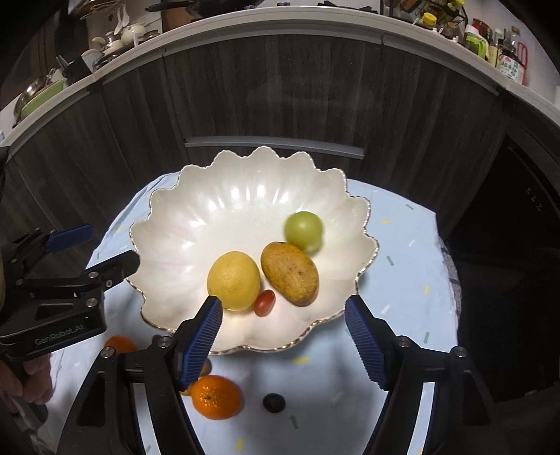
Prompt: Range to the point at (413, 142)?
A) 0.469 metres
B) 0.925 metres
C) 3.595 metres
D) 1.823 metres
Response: A) 0.469 metres

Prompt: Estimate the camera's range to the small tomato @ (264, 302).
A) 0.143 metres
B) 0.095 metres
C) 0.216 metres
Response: C) 0.216 metres

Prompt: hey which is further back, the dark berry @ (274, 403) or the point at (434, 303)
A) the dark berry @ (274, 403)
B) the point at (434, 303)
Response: B) the point at (434, 303)

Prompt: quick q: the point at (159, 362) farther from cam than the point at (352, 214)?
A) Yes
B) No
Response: B) No

